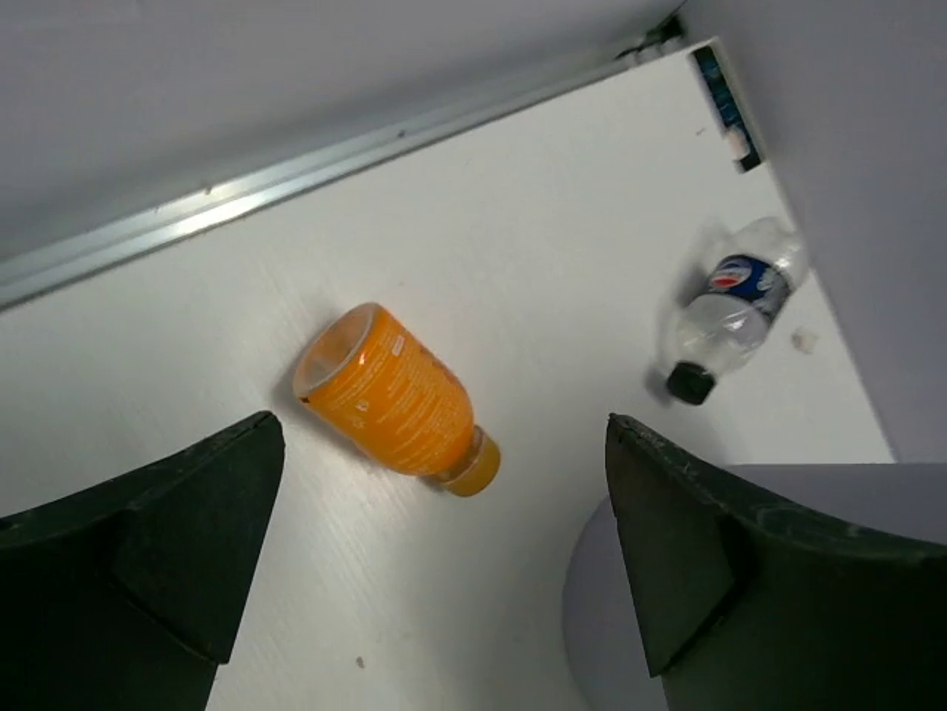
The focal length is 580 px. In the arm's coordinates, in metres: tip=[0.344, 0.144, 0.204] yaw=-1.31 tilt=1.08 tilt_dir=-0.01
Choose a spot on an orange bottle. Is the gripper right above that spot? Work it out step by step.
Orange bottle: at (366, 376)
Going straight down, the gripper lands at: (297, 432)
Offset right in the picture: about 0.018 m
Offset up in the picture: about 0.024 m
Picture right, in the arm's axes = (cos(yaw), sin(yaw)) = (cos(-1.31), sin(-1.31)) = (0.258, -0.966)
Picture up, in the arm's axes = (-sin(yaw), cos(yaw)) = (0.966, 0.258)
Move = offset right * picture right + offset up * picture up = 0.018 * (0.258, -0.966) + 0.024 * (0.966, 0.258) = (0.028, -0.011) m
Goal = tip + move = (0.344, 0.144) + (0.028, -0.011) = (0.372, 0.133) m
Distance to move = sqrt(0.028^2 + (-0.011)^2) = 0.030 m
Lined up (within 0.02 m)? 0.030 >= 0.02, so no
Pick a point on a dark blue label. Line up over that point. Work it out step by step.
Dark blue label: at (745, 277)
Going straight down, the gripper lands at: (297, 432)
Offset right in the picture: about 0.296 m
Offset up in the picture: about 0.108 m
Picture right, in the arm's axes = (cos(yaw), sin(yaw)) = (cos(-1.31), sin(-1.31)) = (0.258, -0.966)
Picture up, in the arm's axes = (-sin(yaw), cos(yaw)) = (0.966, 0.258)
Move = offset right * picture right + offset up * picture up = 0.296 * (0.258, -0.966) + 0.108 * (0.966, 0.258) = (0.181, -0.258) m
Goal = tip + move = (0.344, 0.144) + (0.181, -0.258) = (0.525, -0.114) m
Distance to move = sqrt(0.181^2 + (-0.258)^2) = 0.315 m
Lined up before moving (within 0.02 m)? 0.315 >= 0.02, so no
